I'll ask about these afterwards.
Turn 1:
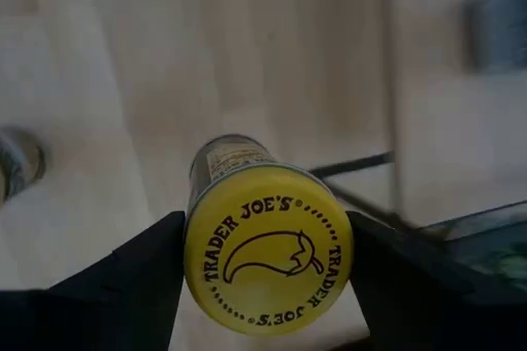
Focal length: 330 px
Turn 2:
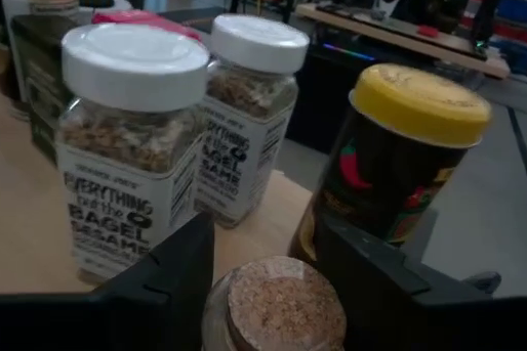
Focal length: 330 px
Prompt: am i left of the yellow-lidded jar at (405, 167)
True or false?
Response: true

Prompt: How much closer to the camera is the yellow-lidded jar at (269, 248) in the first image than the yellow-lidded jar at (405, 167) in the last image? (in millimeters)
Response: 40

